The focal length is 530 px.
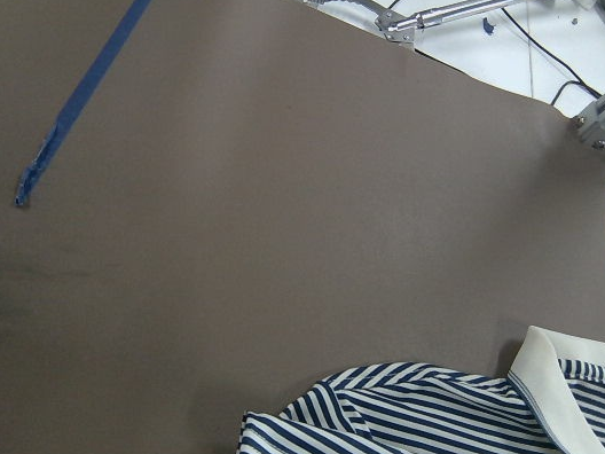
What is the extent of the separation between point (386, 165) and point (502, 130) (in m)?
0.127

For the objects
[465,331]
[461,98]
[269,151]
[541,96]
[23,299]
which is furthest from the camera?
[541,96]

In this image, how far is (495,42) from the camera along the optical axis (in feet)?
2.292

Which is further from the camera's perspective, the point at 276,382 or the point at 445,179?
the point at 445,179

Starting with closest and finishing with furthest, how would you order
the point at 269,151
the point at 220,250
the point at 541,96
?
the point at 220,250
the point at 269,151
the point at 541,96

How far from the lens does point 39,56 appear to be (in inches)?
13.27

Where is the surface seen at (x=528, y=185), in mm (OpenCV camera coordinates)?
(179, -33, 415)

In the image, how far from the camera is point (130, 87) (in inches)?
13.60

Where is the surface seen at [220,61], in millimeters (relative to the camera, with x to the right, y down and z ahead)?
(-57, -116, 381)

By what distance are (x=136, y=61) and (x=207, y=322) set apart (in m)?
0.186

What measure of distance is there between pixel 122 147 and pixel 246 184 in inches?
2.99

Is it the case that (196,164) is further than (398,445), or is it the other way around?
(196,164)

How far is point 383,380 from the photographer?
293mm

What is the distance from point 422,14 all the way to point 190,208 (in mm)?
447

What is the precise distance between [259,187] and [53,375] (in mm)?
156

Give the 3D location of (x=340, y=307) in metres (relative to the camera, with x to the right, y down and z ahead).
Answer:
(0.023, 0.047, 0.311)

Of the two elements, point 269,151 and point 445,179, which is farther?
point 445,179

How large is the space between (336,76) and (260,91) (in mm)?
66

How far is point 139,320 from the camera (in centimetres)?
27.2

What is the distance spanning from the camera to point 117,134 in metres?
0.325

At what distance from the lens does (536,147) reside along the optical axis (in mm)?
442

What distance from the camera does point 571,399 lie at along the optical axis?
30.2 cm

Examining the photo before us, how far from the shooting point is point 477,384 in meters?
0.307
